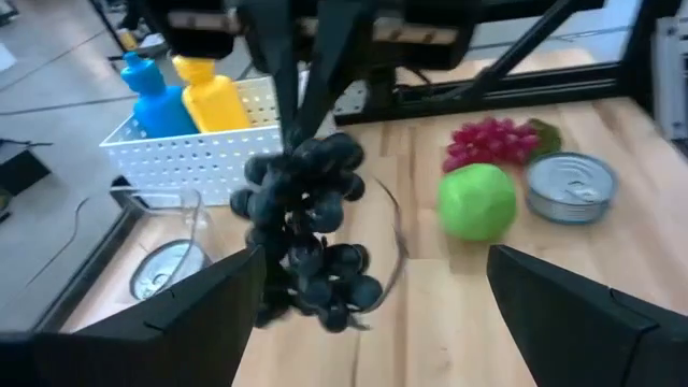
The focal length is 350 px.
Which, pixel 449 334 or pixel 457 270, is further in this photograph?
pixel 457 270

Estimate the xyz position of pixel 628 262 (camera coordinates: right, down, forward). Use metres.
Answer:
(0.267, 0.063, 0.327)

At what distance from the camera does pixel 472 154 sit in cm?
43.6

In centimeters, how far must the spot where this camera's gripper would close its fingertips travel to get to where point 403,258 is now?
28.2

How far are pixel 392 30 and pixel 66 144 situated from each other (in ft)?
12.214

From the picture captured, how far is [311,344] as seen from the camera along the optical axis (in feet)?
1.093

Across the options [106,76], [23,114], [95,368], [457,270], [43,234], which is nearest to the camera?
[95,368]

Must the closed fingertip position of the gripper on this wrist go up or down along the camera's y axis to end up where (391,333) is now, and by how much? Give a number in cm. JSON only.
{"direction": "down", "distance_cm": 10.9}

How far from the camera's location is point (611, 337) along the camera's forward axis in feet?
0.208

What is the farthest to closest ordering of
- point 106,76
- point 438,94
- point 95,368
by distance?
point 106,76 > point 438,94 > point 95,368

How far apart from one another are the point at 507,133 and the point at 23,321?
2180mm

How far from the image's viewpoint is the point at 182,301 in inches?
2.66

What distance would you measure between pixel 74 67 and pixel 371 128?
223.81 inches

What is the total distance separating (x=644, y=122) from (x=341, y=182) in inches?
20.07

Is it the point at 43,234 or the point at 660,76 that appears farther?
the point at 43,234

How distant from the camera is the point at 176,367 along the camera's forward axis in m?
0.061

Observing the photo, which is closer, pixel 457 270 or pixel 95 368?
pixel 95 368

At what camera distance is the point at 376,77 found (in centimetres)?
57.4

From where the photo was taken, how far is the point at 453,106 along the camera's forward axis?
55.8cm

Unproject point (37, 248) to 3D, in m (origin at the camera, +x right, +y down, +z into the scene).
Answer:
(-1.802, 0.303, 2.001)

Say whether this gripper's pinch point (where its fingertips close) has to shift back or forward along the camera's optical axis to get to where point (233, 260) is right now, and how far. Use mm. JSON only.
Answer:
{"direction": "back", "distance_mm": 19}

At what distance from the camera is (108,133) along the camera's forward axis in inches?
116.64

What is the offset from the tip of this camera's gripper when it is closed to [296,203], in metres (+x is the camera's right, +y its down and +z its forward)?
(-0.033, -0.016, 0.047)

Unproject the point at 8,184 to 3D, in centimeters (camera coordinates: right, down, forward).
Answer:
(-240.9, -8.7, 244.9)

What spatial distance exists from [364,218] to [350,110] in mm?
236

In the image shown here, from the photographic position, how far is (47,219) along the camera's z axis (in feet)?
7.218

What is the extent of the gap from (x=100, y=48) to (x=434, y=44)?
6.010 metres
